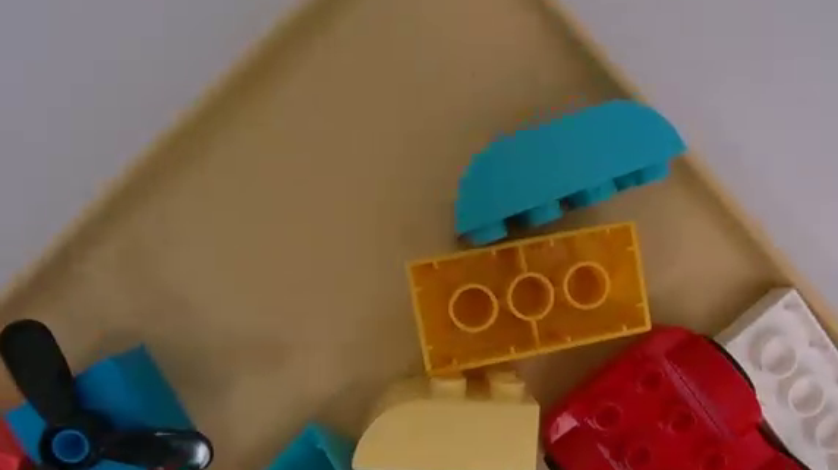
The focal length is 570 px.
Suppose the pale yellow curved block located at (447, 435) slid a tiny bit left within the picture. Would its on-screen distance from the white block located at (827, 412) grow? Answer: Yes
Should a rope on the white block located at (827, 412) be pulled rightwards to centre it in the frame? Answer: No
